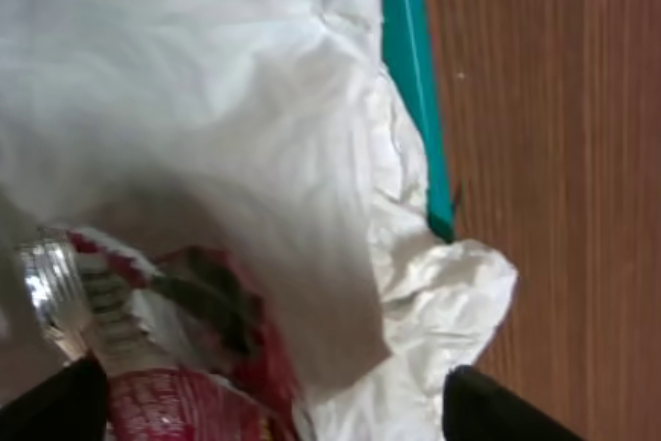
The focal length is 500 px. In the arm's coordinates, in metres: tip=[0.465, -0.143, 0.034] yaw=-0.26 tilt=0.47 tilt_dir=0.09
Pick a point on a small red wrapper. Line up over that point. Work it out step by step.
Small red wrapper: at (177, 391)
Where the gripper would land: (270, 382)
Error right in the image ≈ -0.017 m
Error up in the image ≈ -0.001 m
Image right, in the arm's axes = (cos(yaw), sin(yaw)) = (cos(-0.26), sin(-0.26)) = (0.966, -0.257)
Image up, in the arm's axes = (-sin(yaw), cos(yaw)) = (0.257, 0.966)
Move = error right × image right + error up × image up = -0.017 × (0.966, -0.257) + (-0.001) × (0.257, 0.966) = (-0.017, 0.003) m
Target = tip + move = (0.465, -0.143) + (-0.017, 0.003) = (0.448, -0.140) m
Length of the move = √((-0.017)² + 0.003²) = 0.017 m
Lined up to begin with (within 0.02 m)? 0.017 < 0.02, so yes
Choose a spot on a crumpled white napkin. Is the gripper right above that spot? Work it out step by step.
Crumpled white napkin: at (170, 104)
Where the gripper would land: (270, 382)
Error right in the image ≈ -0.012 m
Error up in the image ≈ 0.053 m
Image right, in the arm's axes = (cos(yaw), sin(yaw)) = (cos(-0.26), sin(-0.26)) = (0.966, -0.257)
Image up, in the arm's axes = (-sin(yaw), cos(yaw)) = (0.257, 0.966)
Move = error right × image right + error up × image up = -0.012 × (0.966, -0.257) + 0.053 × (0.257, 0.966) = (0.002, 0.054) m
Target = tip + move = (0.465, -0.143) + (0.002, 0.054) = (0.467, -0.089) m
Length of the move = √(0.002² + 0.054²) = 0.054 m
Lined up (within 0.02 m)? 0.054 ≥ 0.02, so no
